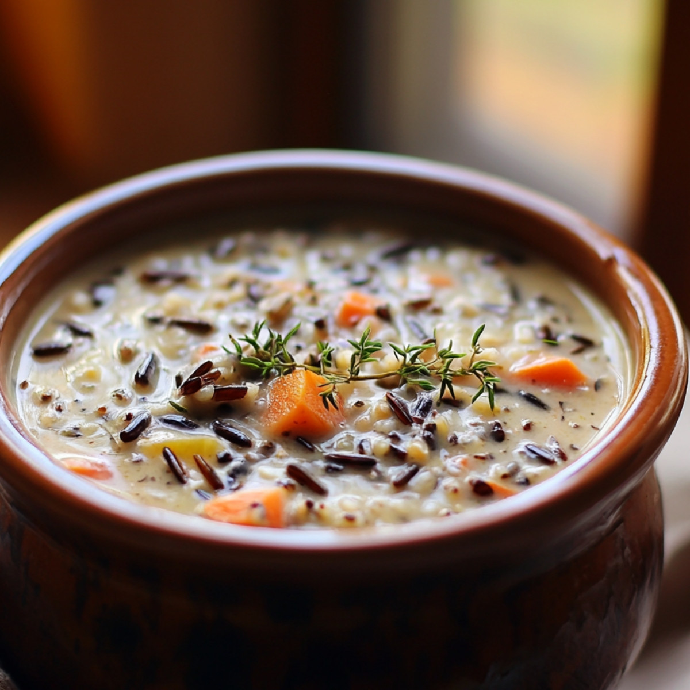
**Say the depth of the thyme sprig near 363,353. In centimeters, please. Write numbers in words.**
twenty-eight centimetres

**Tell me how far into the scene the diced carrot near 249,507 sits, measured from the camera. In centimeters, please. Write numbers in words.**
twenty-five centimetres

**Measure the thyme sprig near 363,353 for me, longest side. In centimeters, please. Write numbers in words.**
five centimetres

